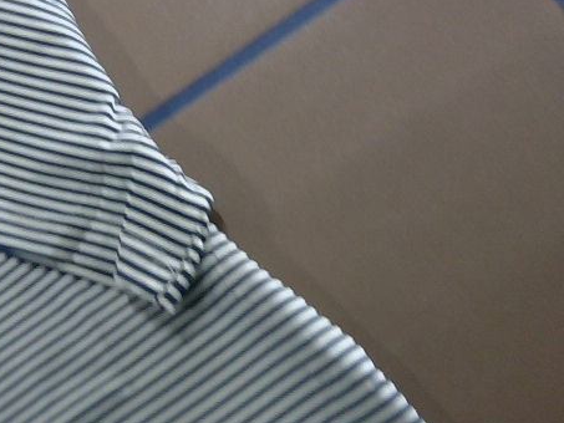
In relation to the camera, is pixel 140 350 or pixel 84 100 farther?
pixel 84 100

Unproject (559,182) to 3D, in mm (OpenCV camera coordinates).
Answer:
(126, -13, 264)

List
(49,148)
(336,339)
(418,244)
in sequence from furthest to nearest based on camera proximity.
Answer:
1. (49,148)
2. (418,244)
3. (336,339)

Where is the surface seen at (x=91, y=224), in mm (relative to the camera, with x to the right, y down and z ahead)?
(-93, 6, 280)

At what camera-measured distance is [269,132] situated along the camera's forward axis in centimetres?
29.3

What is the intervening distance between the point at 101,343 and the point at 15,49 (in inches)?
6.57

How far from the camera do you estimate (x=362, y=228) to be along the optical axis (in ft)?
0.902

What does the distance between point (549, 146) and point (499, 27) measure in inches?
2.54

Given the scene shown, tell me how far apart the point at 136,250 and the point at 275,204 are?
71 millimetres

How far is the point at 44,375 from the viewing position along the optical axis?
27.2cm

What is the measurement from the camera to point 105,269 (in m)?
0.274

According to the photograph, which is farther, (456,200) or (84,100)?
(84,100)

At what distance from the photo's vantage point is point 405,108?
0.930 ft

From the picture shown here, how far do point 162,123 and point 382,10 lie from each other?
13.0 centimetres

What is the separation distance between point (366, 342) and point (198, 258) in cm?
8.6

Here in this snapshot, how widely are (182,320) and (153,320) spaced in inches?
0.55

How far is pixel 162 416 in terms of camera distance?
257 millimetres

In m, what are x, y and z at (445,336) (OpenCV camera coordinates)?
(0.072, 0.055, 0.259)

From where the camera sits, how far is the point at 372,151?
0.282 m

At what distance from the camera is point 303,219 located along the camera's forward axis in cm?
28.1

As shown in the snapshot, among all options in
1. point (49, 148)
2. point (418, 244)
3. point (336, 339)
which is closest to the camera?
point (336, 339)

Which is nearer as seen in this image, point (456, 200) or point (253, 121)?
point (456, 200)

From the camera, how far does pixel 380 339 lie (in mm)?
264
